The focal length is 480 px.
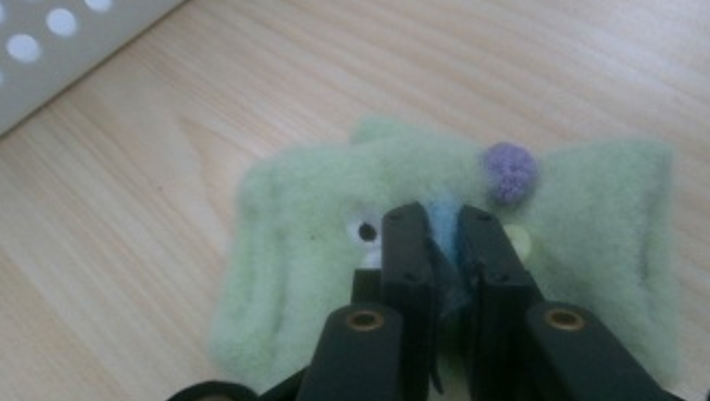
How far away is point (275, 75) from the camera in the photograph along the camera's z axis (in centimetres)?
18.1

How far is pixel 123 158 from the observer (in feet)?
0.561

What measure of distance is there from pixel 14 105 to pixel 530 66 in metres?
0.184

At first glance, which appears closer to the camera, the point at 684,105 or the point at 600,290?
the point at 600,290

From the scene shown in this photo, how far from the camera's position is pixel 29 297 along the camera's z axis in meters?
0.149

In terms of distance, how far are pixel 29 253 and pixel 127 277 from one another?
0.036 m

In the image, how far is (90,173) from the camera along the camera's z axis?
16.9 cm

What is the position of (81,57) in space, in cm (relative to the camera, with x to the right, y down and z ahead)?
(-10.1, -5.3, 18.4)

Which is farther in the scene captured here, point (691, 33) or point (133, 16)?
point (133, 16)

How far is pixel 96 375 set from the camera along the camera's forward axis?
0.134 metres

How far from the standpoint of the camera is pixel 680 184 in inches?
5.42

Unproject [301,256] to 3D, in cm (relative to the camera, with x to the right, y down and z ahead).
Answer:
(-1.3, 1.3, 11.5)

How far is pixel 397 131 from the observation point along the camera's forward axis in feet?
0.504

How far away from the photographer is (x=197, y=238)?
0.151 metres

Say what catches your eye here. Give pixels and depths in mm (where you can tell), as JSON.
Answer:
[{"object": "green cloth", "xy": [303, 236], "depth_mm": 117}, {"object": "purple pom-pom", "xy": [508, 168]}, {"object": "basket", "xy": [27, 40], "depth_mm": 168}]

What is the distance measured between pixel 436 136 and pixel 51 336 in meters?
0.131

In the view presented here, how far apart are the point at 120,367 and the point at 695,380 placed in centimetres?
14.5

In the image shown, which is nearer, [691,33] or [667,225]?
[667,225]
